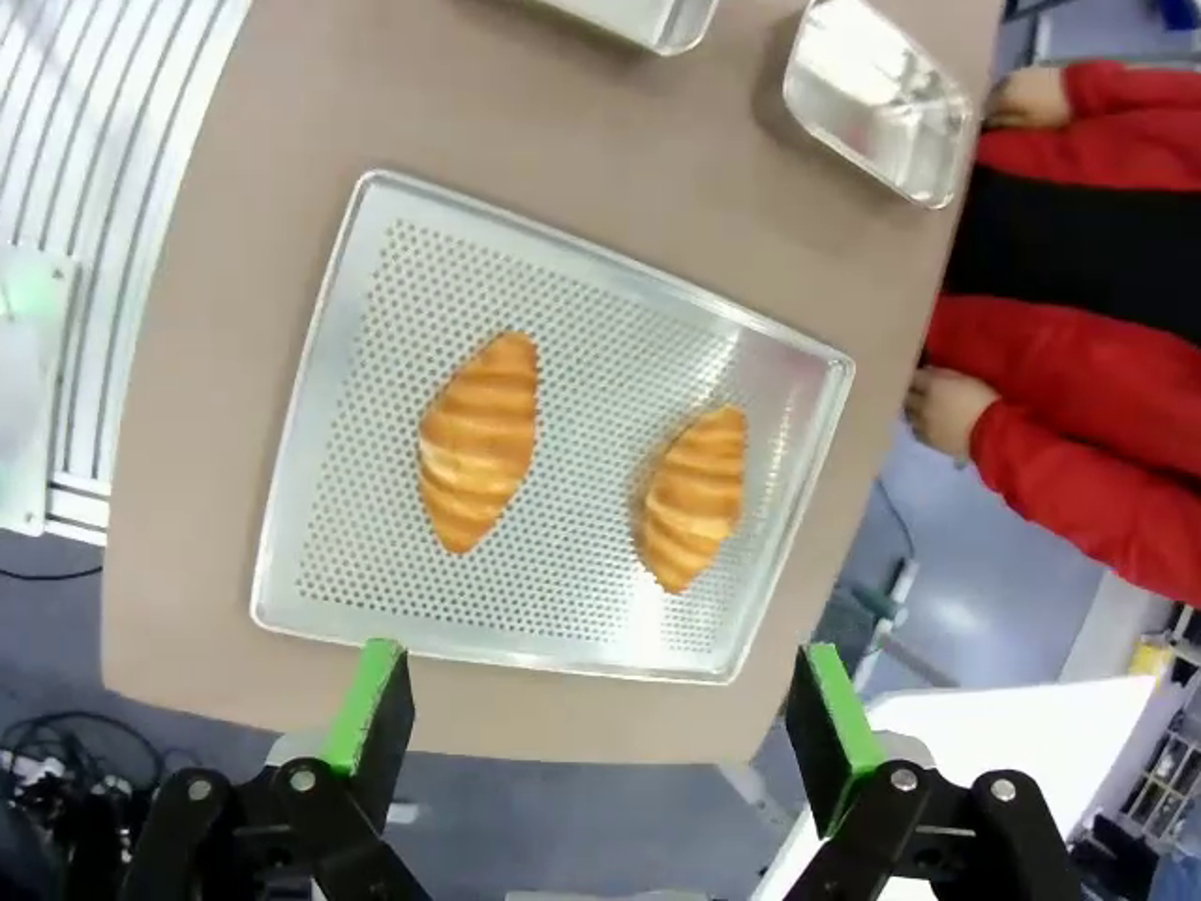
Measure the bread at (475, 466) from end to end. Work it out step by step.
Actual span ≈ 12.6 cm
Edge pixels: (473, 547), (480, 352)
Apparent span = √((480 − 473)² + (547 − 352)²) = 195 px
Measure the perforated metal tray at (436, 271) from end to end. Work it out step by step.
Actual span ≈ 30.7 cm
Edge pixels: (477, 662), (612, 254)
Apparent span = √((612 − 477)² + (662 − 254)²) = 430 px
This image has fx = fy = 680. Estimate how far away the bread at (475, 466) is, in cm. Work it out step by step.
Depth = focal length × actual span ÷ apparent span = 680 × 12.6 ÷ 195 = 43.9 cm
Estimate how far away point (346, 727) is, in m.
0.10
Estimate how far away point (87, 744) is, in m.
1.19
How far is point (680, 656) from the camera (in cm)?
56.4
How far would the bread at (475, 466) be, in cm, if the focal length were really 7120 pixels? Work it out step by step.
Depth = focal length × actual span ÷ apparent span = 7120 × 12.6 ÷ 195 = 460.1 cm
